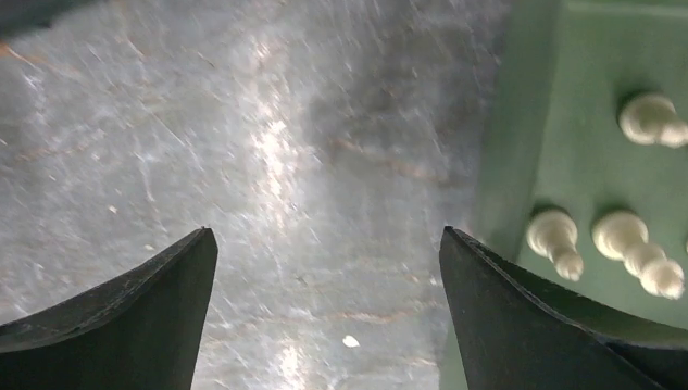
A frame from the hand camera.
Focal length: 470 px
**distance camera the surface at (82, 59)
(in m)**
0.203

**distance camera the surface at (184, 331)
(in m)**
0.118

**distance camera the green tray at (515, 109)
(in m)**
0.187

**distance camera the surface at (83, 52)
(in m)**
0.201

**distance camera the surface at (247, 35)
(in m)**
0.189

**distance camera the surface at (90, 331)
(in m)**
0.074

